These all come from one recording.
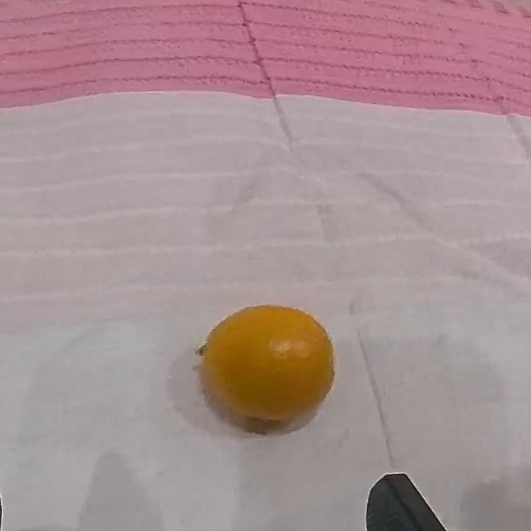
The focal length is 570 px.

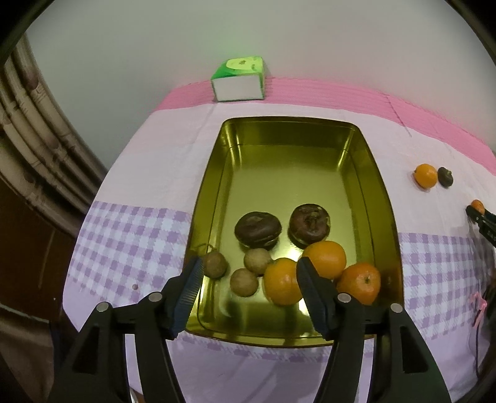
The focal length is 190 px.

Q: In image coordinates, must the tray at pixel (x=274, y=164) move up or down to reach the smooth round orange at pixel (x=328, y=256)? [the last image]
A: down
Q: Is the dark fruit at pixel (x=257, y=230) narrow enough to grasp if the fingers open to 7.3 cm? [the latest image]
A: yes
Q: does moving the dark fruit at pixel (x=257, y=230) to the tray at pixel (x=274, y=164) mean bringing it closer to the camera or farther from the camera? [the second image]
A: farther
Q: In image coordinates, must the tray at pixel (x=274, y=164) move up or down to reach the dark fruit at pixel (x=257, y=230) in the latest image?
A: down
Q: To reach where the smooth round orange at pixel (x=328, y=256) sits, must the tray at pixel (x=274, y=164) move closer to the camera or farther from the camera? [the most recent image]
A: closer
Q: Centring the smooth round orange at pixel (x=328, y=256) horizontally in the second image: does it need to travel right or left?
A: left
